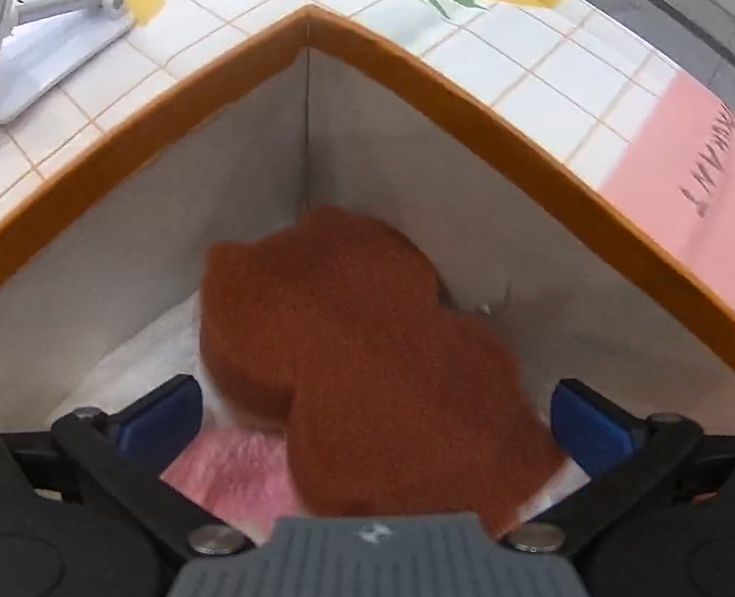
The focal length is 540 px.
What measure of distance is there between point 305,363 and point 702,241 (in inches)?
8.83

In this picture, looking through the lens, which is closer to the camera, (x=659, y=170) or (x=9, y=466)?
(x=9, y=466)

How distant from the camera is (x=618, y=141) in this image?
0.265 metres

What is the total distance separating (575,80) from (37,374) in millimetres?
300

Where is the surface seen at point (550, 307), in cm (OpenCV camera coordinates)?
(5.2, 0.3, 15.0)

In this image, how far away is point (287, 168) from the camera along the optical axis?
0.581 ft

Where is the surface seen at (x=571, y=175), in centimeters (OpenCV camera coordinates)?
(4.8, -2.8, 11.9)

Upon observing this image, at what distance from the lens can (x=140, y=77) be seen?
255 millimetres

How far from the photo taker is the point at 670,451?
0.077 meters

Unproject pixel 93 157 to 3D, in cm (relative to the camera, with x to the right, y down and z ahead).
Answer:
(-6.3, -3.1, 11.1)

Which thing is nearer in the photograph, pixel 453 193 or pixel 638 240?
pixel 638 240

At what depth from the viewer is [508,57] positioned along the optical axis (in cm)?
28.4

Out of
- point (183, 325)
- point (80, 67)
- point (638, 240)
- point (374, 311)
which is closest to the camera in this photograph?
point (638, 240)

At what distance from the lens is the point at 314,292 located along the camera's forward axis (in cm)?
15.9

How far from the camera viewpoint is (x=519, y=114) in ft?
0.874

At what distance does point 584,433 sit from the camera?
10.8cm

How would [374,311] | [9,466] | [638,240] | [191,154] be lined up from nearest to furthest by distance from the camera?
[9,466], [638,240], [191,154], [374,311]

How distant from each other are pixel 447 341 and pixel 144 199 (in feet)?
0.310

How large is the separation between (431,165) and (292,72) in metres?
0.048

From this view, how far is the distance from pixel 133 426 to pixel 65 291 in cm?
5.6

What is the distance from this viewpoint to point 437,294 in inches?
6.57

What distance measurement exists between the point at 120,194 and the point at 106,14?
214 millimetres

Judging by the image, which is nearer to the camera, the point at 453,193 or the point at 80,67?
the point at 453,193
